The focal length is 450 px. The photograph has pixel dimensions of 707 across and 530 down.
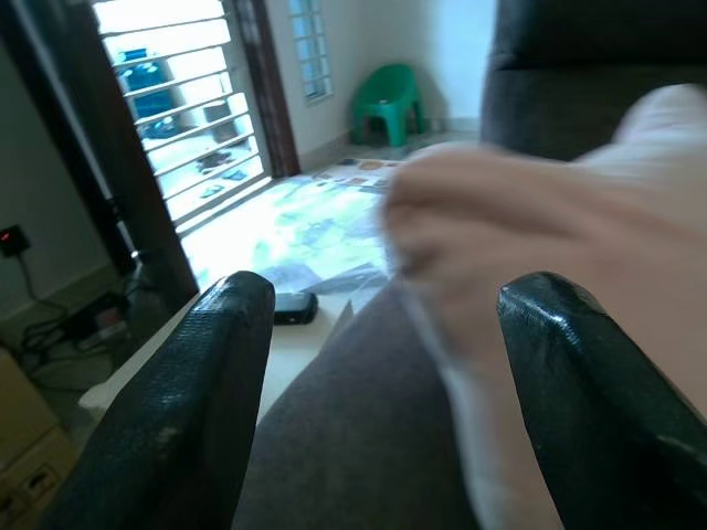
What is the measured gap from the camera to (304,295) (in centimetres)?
85.8

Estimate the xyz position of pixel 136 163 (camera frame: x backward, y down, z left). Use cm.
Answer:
(-86.5, -18.5, 42.6)

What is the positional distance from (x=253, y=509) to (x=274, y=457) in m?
0.04

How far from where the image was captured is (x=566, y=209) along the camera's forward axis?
205 mm

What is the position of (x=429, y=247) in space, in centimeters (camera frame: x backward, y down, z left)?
(-22.5, -0.6, -3.7)

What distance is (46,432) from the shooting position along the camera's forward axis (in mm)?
814

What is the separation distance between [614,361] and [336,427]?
0.907 feet

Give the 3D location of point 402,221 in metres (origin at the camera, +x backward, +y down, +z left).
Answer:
(-0.240, -0.020, -0.025)

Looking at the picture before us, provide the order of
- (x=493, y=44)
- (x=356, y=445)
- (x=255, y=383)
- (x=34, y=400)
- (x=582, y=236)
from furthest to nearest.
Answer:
(x=34, y=400), (x=493, y=44), (x=356, y=445), (x=582, y=236), (x=255, y=383)

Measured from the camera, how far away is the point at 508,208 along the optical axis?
21.1cm

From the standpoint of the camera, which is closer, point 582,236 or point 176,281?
point 582,236

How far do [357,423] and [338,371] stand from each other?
6.1cm

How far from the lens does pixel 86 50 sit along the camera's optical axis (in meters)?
0.81

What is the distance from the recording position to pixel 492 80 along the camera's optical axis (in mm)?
602

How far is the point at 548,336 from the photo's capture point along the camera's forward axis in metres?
0.08

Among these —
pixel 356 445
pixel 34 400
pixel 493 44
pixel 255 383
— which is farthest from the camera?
pixel 34 400

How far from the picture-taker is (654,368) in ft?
0.21

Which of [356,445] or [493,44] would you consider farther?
[493,44]

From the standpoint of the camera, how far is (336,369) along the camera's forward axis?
0.38m

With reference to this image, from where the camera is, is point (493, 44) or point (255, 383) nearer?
point (255, 383)

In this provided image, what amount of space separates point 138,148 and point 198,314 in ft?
2.97

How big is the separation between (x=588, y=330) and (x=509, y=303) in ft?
0.08

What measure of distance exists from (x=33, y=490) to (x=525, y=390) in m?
1.02
